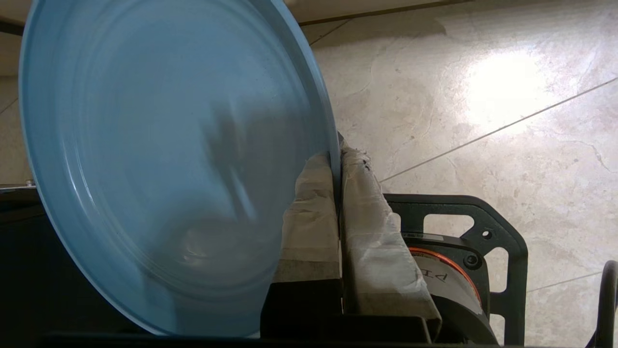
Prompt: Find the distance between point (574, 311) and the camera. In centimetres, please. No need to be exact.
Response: around 66 centimetres

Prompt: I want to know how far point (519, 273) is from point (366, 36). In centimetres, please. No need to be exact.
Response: around 61 centimetres

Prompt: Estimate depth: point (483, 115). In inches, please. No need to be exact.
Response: around 25 inches

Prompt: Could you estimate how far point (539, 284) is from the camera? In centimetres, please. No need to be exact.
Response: around 68 centimetres

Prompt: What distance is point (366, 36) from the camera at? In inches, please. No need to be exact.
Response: around 27 inches

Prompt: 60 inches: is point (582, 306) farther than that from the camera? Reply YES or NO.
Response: NO

